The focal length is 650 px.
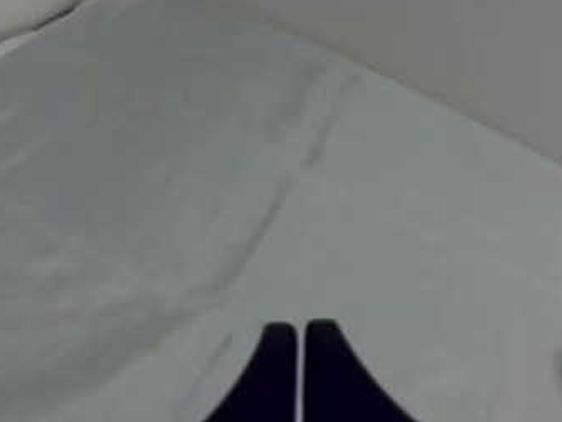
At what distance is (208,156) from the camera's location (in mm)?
491

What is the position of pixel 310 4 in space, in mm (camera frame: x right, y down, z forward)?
(31, -222, 672)

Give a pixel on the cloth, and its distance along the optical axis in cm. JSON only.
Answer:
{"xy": [144, 210], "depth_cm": 43.0}

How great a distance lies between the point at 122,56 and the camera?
568mm

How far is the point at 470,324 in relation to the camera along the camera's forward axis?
441 millimetres

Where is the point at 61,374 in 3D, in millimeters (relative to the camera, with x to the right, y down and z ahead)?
(-114, 85, 316)

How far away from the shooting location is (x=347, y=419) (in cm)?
8.2

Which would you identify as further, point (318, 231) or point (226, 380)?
point (318, 231)

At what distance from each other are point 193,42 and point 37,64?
16.5cm

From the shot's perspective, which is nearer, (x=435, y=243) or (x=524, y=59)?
(x=435, y=243)

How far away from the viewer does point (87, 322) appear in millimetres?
346

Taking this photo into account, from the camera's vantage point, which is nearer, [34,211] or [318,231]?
[34,211]

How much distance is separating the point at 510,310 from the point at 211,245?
22.9cm

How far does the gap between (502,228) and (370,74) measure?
0.235 metres

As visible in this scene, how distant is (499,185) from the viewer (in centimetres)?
59.6

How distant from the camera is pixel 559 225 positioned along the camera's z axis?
0.580m

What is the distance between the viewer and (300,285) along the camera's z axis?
41.8cm

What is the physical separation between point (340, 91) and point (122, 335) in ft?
1.217
